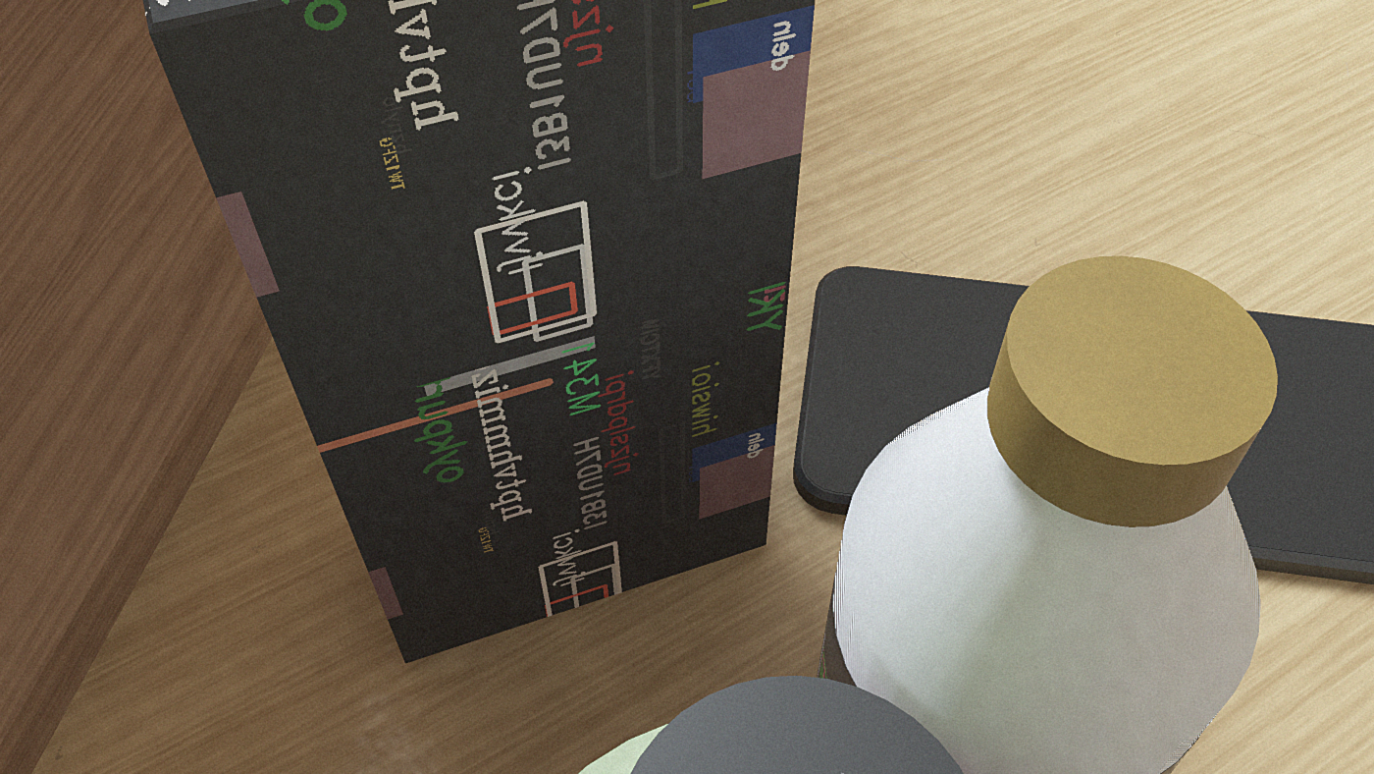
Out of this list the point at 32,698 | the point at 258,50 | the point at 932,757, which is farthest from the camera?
the point at 32,698

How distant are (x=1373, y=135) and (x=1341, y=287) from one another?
6.7cm

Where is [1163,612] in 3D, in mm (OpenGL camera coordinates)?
(58, -28, -161)

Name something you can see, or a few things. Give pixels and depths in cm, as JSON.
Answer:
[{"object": "bottle", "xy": [1067, 533], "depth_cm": 15.7}]

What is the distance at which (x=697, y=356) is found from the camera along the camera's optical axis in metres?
0.245

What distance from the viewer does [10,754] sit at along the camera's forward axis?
0.273 m

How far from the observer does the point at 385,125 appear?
7.05 inches

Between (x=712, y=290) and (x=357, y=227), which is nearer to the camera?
(x=357, y=227)

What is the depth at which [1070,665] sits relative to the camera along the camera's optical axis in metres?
0.164

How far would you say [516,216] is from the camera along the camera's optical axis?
0.660ft

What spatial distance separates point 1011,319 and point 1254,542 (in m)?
0.185

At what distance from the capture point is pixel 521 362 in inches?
9.00

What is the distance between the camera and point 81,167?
0.370m

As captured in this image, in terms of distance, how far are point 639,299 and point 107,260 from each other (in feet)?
0.626

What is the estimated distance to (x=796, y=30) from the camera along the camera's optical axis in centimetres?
19.2

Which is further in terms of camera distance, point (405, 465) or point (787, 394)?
point (787, 394)

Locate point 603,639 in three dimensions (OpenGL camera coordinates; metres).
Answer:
(-0.019, -0.058, -0.300)

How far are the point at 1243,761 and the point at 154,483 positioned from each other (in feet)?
0.829
